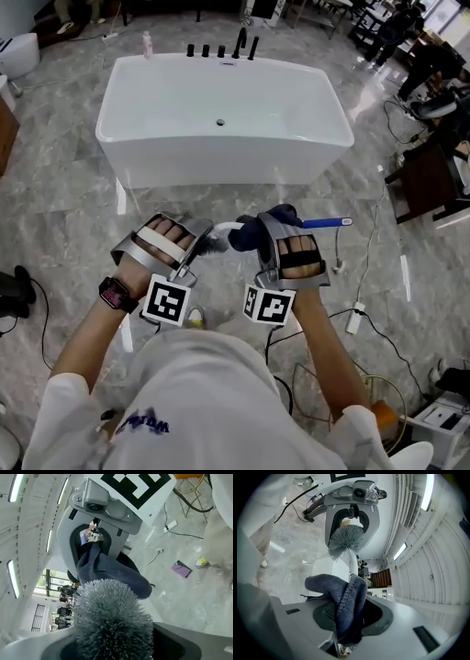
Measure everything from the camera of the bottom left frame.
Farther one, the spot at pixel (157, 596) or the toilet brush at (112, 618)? the spot at pixel (157, 596)
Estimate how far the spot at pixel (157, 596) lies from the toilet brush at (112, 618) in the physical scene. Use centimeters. 142.1 centimeters
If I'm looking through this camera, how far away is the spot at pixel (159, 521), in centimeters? 157.4 centimeters
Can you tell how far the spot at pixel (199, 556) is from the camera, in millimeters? 879 millimeters
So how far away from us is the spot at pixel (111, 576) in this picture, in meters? 0.144 meters
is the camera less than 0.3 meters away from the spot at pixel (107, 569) yep
